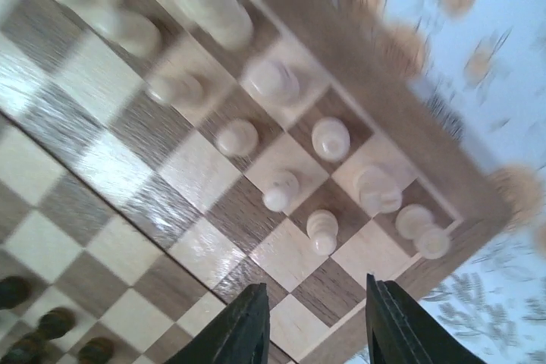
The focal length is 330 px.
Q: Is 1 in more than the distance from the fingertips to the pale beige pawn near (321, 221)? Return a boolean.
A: false
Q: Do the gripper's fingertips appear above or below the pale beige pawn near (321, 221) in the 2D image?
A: below
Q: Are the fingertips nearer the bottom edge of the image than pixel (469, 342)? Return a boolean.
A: false
